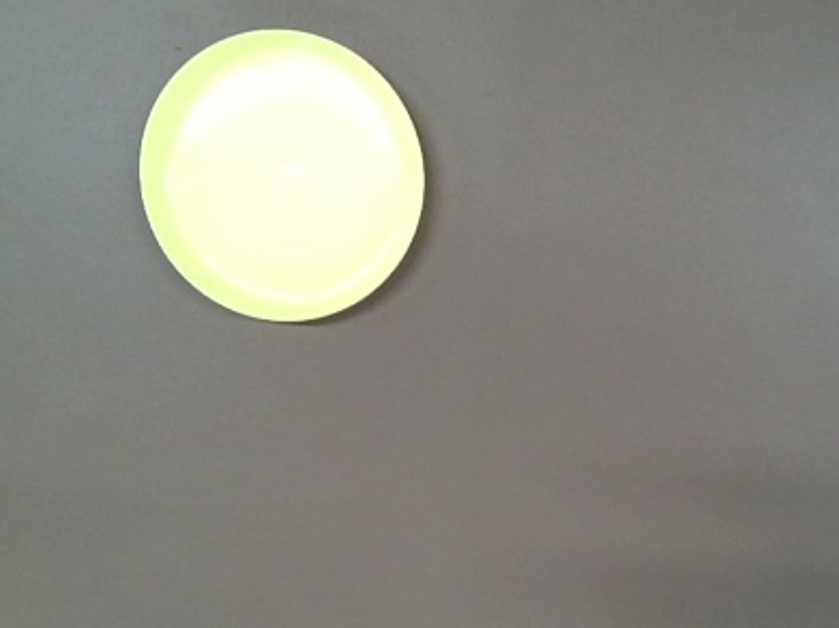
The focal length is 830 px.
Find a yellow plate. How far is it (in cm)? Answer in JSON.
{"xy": [282, 157], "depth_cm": 55.2}
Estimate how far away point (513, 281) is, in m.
0.572
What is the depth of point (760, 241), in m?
0.568
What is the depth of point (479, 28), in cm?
54.2
